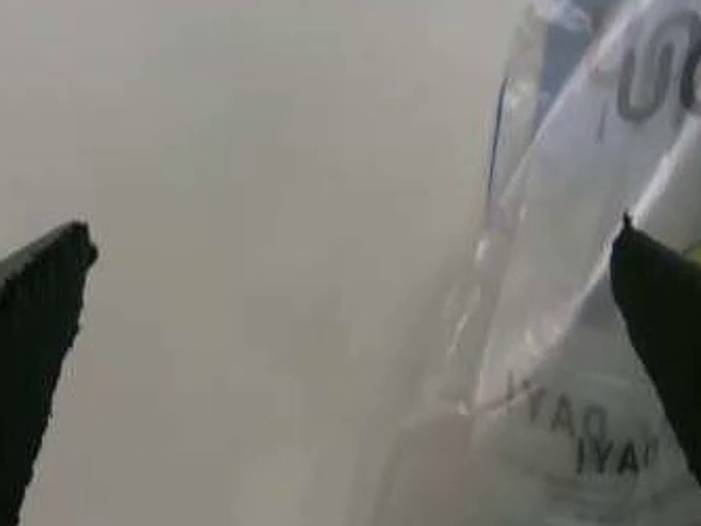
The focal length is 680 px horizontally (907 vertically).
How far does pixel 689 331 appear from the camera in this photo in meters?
0.109

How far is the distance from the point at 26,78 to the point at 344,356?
187mm

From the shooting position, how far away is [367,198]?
0.342 meters

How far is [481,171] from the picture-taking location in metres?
0.348

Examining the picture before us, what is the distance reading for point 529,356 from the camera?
0.323 meters

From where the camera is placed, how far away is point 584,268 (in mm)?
315

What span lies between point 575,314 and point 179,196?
0.615ft

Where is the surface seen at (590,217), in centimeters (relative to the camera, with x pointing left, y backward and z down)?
(-10.7, -31.7, -1.5)

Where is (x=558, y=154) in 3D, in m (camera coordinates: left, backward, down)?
(-0.096, -0.326, -0.038)

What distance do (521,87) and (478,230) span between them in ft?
0.187

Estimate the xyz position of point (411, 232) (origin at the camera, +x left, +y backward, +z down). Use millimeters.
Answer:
(-30, -351, -12)

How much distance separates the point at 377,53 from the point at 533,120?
79mm

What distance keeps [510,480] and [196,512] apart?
171 mm

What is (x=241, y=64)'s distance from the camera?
31.4 centimetres

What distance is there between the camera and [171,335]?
1.140 feet

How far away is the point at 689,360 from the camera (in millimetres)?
109

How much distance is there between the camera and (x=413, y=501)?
14.09 inches

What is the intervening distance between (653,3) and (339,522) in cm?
25.5
